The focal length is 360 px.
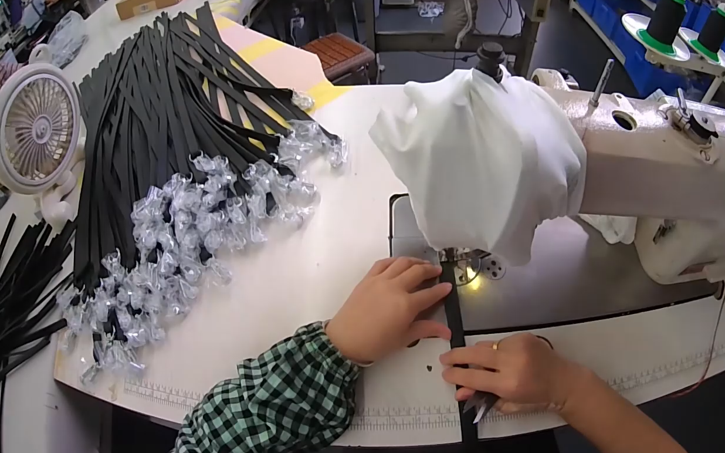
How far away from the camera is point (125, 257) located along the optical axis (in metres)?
0.42

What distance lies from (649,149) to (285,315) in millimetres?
380

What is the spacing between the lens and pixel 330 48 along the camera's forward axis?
3.744 ft

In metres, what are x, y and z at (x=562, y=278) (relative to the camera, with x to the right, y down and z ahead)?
(0.232, 0.064, 0.375)

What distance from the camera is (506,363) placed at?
279mm

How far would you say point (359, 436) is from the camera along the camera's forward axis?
310mm

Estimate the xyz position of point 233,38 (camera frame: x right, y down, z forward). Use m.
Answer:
(-0.336, -0.448, 0.761)

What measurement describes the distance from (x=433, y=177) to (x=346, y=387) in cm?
20.2

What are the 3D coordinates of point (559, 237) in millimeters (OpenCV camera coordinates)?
(245, 16, 402)

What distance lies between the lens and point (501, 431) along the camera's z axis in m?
0.30

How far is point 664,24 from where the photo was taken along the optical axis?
0.32m

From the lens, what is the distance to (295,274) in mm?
406

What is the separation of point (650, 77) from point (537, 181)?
6.647ft

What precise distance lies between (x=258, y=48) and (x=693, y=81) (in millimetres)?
2112

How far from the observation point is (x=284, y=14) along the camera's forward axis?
1950 mm

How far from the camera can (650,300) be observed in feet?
1.15

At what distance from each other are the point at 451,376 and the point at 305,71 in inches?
22.47
